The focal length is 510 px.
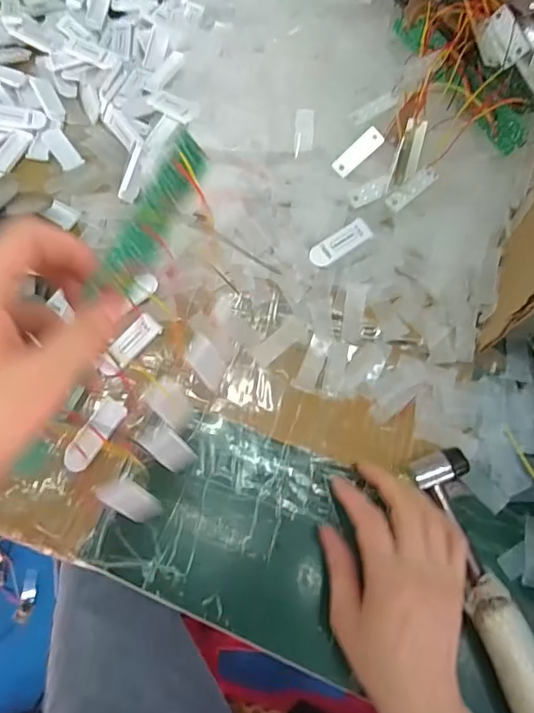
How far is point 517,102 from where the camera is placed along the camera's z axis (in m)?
0.410

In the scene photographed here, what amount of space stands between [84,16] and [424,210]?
0.446 metres

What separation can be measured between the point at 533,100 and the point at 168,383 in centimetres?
37.9

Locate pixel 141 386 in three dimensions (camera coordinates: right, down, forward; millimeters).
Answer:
(-100, 23, 412)

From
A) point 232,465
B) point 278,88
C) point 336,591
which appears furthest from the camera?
point 278,88

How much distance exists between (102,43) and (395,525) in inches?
21.92

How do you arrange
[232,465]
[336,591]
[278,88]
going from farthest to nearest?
[278,88]
[232,465]
[336,591]

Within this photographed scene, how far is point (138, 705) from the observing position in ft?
1.632

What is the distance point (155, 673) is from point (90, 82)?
593mm

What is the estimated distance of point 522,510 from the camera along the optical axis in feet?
1.318

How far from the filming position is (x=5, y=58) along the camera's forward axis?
540 mm

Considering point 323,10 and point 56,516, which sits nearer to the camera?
point 56,516

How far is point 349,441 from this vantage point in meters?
0.415

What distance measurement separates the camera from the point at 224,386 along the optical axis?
16.58 inches

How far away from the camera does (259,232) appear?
1.438 ft

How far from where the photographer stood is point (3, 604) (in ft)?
3.296

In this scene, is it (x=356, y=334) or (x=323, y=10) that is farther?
(x=323, y=10)

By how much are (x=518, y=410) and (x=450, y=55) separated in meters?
0.297

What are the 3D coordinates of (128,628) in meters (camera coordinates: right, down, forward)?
(-0.139, 0.272, 0.535)

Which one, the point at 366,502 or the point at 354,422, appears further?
the point at 354,422

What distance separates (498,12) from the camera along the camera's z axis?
16.27 inches

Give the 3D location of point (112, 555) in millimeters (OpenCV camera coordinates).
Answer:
(-111, 142, 381)

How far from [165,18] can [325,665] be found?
610 millimetres
